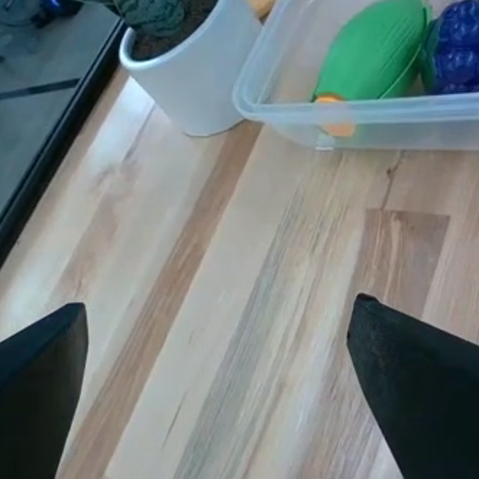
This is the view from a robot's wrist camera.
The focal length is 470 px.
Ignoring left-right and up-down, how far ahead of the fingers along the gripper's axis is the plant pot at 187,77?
About 228 millimetres
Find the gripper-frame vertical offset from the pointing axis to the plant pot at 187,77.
51 millimetres up
